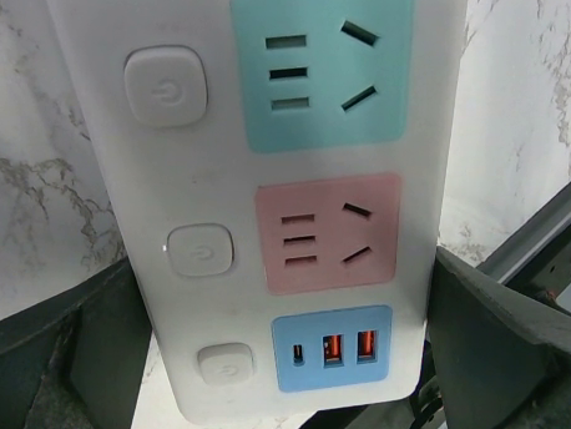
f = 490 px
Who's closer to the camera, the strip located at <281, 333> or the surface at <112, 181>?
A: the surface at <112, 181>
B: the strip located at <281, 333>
A
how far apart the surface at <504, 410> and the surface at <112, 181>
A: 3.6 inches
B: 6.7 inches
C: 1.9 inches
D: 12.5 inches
A
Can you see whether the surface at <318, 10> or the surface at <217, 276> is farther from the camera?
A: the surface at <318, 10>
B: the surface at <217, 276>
B
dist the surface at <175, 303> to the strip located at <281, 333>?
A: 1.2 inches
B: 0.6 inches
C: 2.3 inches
A
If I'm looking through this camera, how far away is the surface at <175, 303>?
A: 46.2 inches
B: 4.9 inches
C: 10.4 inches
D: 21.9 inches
B
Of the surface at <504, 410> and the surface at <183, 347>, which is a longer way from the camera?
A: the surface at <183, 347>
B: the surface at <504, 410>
A
